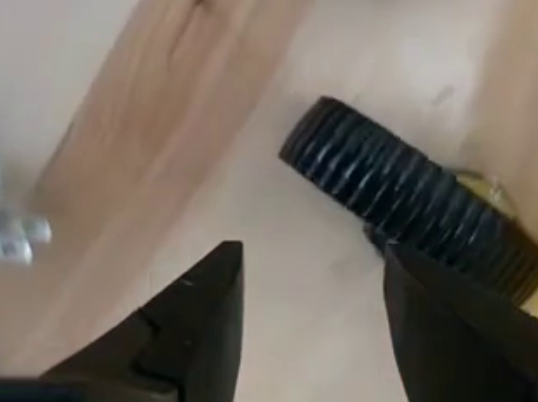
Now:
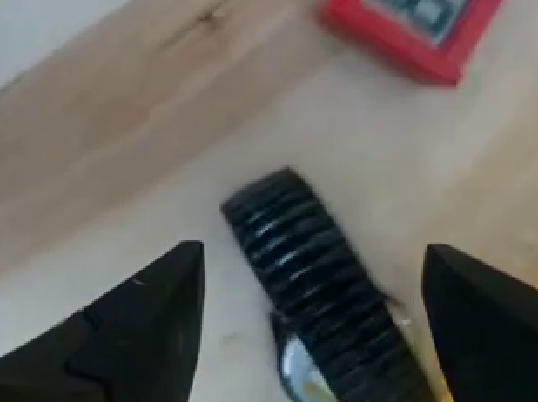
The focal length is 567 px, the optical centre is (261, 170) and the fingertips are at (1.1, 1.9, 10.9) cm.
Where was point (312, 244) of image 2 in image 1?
[366, 150]
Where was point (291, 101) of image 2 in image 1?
[303, 37]
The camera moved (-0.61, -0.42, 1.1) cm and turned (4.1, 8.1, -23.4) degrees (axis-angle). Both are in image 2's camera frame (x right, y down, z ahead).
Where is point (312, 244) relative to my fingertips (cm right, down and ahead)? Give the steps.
In image 1: (366, 150)
Lens distortion: small
Without the rotation = (366, 150) rotated by (-4.1, -8.1, 23.4) degrees = (278, 216)
Disparity in x = 278 - 312 = -34 px
Pixels from centre = 278 - 261 = 17 px
Depth = (focal length * move right - pixels from centre * move ahead) / disparity = (567 * (-0.61) - 17 * 1.1) / (-34) = (-345.87 - 18.7) / (-34) = -364.57 / (-34) = 10.7 cm
Right of the camera = (x - centre x) * depth / focal length = (312 - 261) * 10.7 / 567 = 1.0 cm
Down from the camera = (y - centre y) * depth / focal length = (244 - 170) * 10.7 / 567 = 1.4 cm
Offset = (right, down, depth) - fingertips = (1.0, 1.4, 10.7) - (1.1, 1.9, 10.9) = (-0.1, -0.5, -0.2) cm
Would the fingertips close on that exact spot? yes
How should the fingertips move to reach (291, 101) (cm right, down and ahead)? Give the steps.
In image 1: (303, 37)
Lens distortion: small
Without the rotation = (303, 37) rotated by (-4.1, -8.1, 23.4) degrees = (265, 90)
Disparity in x = 265 - 291 = -26 px
Pixels from centre = 265 - 261 = 4 px
Depth = (focal length * move right - pixels from centre * move ahead) / disparity = (567 * (-0.61) - 4 * 1.1) / (-26) = (-345.87 - 4.4) / (-26) = -350.27 / (-26) = 13.5 cm
Right of the camera = (x - centre x) * depth / focal length = (291 - 261) * 13.5 / 567 = 0.7 cm
Down from the camera = (y - centre y) * depth / focal length = (101 - 170) * 13.5 / 567 = -1.6 cm
Offset = (right, down, depth) - fingertips = (0.7, -1.6, 13.5) - (1.1, 1.9, 10.9) = (-0.4, -3.5, 2.6) cm
Would the fingertips close on that exact spot? no
